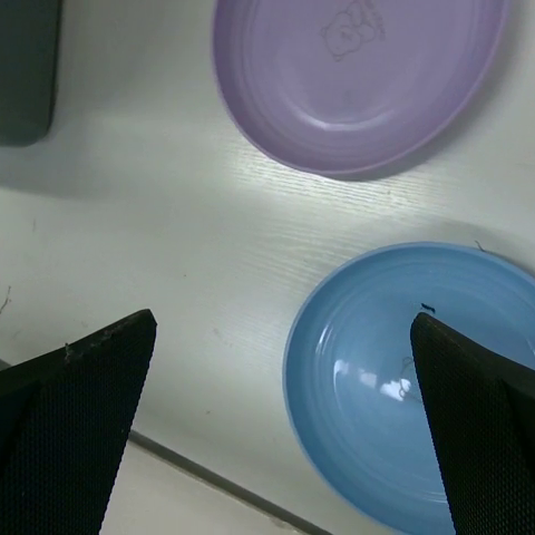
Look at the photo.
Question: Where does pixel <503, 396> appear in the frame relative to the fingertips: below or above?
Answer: below

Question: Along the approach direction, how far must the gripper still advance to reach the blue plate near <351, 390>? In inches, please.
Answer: 2.2

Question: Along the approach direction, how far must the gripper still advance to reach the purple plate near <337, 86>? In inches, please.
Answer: 8.5

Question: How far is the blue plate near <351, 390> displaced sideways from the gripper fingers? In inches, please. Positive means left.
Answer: -1.7

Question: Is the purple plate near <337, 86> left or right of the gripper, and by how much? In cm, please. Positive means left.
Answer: -3.2

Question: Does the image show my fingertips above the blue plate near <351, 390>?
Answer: yes

